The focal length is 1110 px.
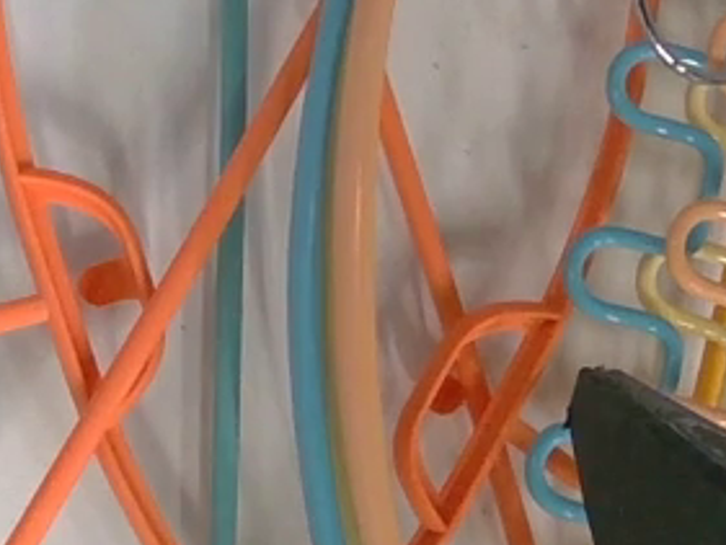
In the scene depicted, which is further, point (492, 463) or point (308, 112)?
point (492, 463)

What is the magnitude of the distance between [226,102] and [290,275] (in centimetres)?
7.3

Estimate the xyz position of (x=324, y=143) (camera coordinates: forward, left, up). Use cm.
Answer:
(22.2, 0.8, 2.6)

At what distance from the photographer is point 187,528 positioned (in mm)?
281

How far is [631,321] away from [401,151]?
0.231 ft

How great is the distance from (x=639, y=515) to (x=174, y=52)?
0.624 ft

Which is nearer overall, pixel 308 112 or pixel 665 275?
pixel 308 112

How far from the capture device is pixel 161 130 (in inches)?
11.00

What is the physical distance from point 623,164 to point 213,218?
10.9 centimetres

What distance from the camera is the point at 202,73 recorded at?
0.282 m

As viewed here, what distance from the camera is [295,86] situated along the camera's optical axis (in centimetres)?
26.6

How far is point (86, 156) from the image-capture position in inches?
10.83

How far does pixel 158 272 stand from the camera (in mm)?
279

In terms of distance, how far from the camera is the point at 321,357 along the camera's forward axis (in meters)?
0.220

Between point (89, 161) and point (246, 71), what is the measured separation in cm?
4.7

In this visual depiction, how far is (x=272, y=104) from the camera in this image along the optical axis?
0.264m

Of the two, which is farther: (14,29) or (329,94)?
(14,29)

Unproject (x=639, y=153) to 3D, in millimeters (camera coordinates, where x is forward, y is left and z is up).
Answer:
(308, -73, 32)

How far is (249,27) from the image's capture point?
284 mm

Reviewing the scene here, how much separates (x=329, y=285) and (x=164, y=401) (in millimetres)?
82

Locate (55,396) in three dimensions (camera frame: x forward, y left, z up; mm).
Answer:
(274, 78, -31)
